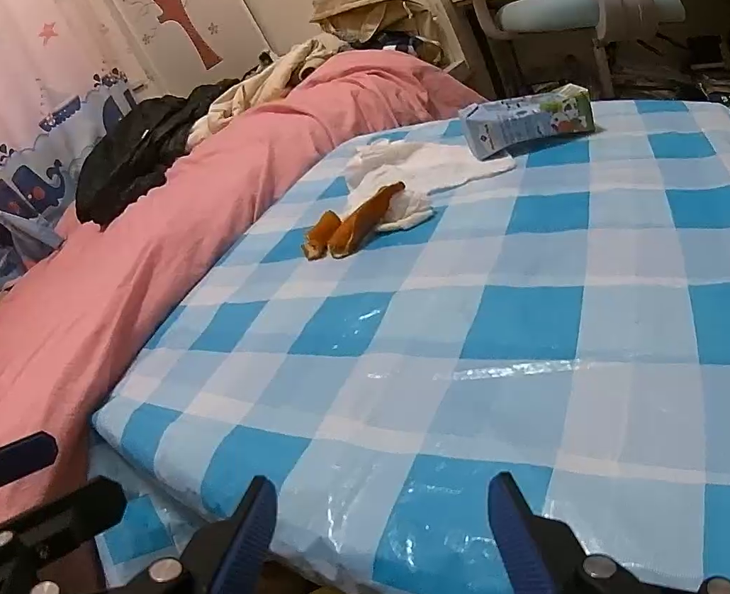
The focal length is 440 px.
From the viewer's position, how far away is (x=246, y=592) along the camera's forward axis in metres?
0.078

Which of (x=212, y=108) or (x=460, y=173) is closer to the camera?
(x=460, y=173)

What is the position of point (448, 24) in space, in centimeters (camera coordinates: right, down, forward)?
(23.6, -83.8, 111.7)

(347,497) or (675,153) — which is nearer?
(347,497)

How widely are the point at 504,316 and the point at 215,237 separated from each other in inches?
13.45

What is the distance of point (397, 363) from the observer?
0.218 metres

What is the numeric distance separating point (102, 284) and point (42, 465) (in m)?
0.315

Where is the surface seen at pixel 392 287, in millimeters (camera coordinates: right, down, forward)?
(17, -6, 278)

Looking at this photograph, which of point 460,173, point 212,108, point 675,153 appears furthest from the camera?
point 212,108

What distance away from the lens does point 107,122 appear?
1.430m

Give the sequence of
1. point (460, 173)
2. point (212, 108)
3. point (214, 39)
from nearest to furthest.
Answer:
1. point (460, 173)
2. point (212, 108)
3. point (214, 39)

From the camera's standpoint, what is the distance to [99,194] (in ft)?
3.404

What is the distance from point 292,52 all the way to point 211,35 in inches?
30.92

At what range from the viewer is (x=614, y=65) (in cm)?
129.1

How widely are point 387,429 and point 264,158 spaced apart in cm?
47.0

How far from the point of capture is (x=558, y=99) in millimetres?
350

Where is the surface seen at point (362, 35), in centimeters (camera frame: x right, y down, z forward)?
(-1.5, -78.9, 113.8)

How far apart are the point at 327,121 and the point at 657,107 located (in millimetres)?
475

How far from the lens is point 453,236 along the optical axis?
0.299 meters

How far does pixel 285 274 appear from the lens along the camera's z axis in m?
0.358

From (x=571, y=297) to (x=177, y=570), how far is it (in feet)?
0.676

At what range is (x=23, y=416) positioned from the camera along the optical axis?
0.968 feet

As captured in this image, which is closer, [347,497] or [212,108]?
[347,497]
